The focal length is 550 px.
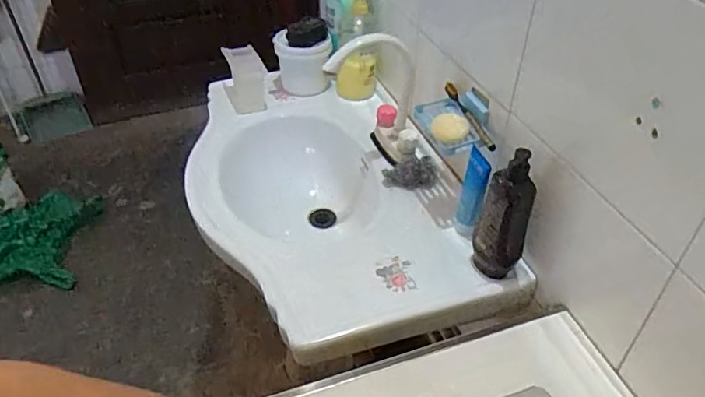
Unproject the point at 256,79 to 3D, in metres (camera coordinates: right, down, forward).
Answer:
(-0.221, -0.273, 1.257)

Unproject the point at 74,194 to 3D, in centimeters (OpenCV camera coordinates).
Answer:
(-103.1, -1.6, 202.9)

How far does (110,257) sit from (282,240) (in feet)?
3.69

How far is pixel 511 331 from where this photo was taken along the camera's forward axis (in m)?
0.75

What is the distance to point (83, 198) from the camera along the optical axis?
1992 mm

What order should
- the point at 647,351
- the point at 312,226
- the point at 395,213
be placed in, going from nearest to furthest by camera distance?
1. the point at 647,351
2. the point at 395,213
3. the point at 312,226

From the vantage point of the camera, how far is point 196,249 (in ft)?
6.31

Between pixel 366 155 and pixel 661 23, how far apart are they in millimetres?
608

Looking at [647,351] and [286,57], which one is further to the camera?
[286,57]

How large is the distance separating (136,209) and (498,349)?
63.43 inches

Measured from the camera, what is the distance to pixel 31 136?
92.41 inches

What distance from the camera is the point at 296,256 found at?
0.90m

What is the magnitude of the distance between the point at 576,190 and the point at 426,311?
27.7cm

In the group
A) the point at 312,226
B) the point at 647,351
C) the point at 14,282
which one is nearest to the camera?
the point at 647,351

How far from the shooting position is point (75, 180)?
7.784ft

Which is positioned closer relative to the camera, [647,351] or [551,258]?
[647,351]

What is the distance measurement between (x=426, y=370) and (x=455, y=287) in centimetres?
16.1

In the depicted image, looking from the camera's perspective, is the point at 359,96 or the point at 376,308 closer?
the point at 376,308

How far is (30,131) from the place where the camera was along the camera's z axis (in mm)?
2346

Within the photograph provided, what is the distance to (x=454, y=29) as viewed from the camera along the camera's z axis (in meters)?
1.27

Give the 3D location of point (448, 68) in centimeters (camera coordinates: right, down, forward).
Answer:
(17.7, -23.8, 100.6)

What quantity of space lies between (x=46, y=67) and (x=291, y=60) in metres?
1.54

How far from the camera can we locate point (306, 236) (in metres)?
1.16
